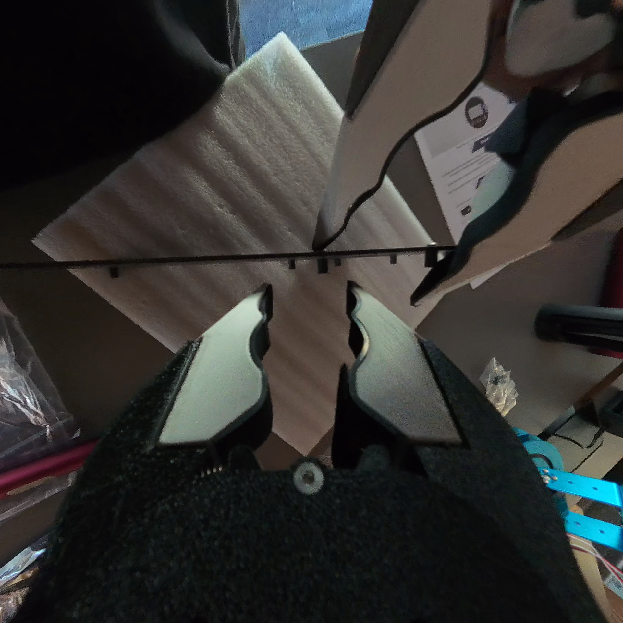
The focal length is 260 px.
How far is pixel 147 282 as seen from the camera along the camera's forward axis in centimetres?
22.7

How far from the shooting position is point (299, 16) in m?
1.25

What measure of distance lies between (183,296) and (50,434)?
6.10 inches

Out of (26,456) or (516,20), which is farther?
(26,456)

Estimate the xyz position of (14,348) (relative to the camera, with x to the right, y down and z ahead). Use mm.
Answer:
(-233, 29, 205)

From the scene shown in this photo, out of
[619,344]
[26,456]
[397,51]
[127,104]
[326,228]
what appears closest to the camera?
[397,51]

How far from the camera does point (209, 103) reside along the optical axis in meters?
0.23

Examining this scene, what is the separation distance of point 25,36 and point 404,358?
0.24 meters

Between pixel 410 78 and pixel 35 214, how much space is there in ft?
0.89

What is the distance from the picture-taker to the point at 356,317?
0.10 meters

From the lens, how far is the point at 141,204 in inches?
8.63

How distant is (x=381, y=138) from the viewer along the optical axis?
92 mm

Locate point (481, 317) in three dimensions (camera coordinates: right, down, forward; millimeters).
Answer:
(227, 8, 349)

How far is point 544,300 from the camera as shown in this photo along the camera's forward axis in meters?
0.38

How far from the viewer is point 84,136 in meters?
0.19

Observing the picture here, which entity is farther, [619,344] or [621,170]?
[619,344]

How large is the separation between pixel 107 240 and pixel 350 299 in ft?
0.70

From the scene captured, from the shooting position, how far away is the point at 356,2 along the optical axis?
52.09 inches

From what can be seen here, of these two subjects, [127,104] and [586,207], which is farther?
[127,104]

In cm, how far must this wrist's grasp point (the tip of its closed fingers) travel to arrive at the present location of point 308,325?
12.5

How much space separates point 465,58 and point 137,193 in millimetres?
239

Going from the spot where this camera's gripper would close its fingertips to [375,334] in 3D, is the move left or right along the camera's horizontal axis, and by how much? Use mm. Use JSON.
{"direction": "right", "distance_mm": 24}

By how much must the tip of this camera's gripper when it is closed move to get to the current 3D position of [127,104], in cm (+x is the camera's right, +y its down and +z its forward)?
(-13.2, -13.4, 3.6)

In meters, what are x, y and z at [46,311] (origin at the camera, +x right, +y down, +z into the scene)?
(-0.212, 0.000, 0.209)

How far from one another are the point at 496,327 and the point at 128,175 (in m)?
0.45

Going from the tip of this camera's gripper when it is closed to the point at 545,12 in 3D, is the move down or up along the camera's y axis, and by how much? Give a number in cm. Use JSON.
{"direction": "up", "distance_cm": 7.2}

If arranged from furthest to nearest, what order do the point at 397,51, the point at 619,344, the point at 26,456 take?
the point at 619,344, the point at 26,456, the point at 397,51
